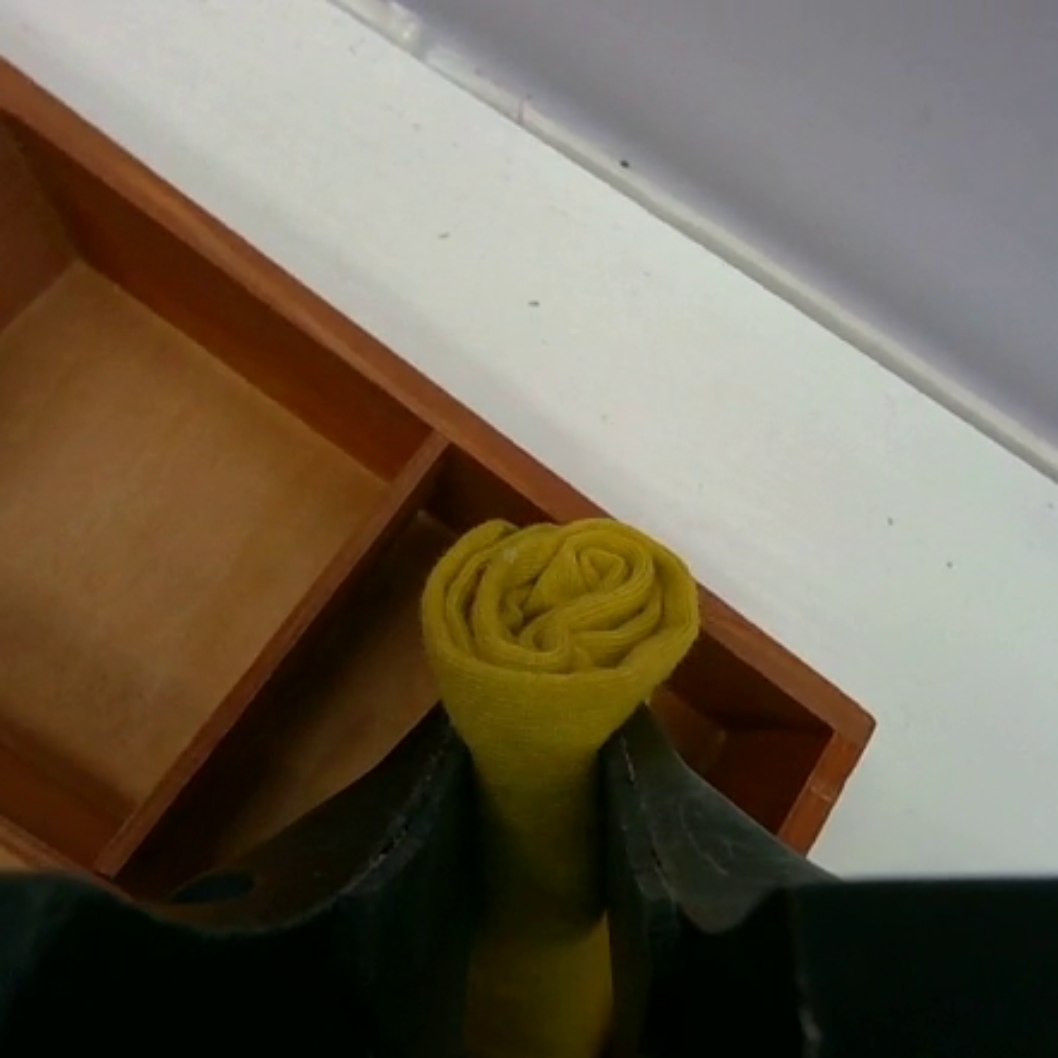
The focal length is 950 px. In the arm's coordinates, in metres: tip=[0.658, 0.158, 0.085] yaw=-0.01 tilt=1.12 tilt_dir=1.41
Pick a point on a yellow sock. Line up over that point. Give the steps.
Yellow sock: at (557, 624)
Spot straight below the gripper: (542, 705)
Gap right in the image ≈ -0.008 m
Gap up in the image ≈ 0.006 m
Image right, in the arm's axes = (cos(yaw), sin(yaw)) = (cos(-0.01), sin(-0.01)) = (1.000, -0.010)
Image up, in the arm's axes = (-sin(yaw), cos(yaw)) = (0.010, 1.000)
Move = gap right · image right + gap up · image up = -0.008 · (1.000, -0.010) + 0.006 · (0.010, 1.000) = (-0.008, 0.006) m
New position = tip + move = (0.658, 0.158) + (-0.008, 0.006) = (0.650, 0.164) m
Distance to move = √((-0.008)² + 0.006²) = 0.010 m
Already lined up (within 0.02 m)? 0.010 < 0.02, so yes
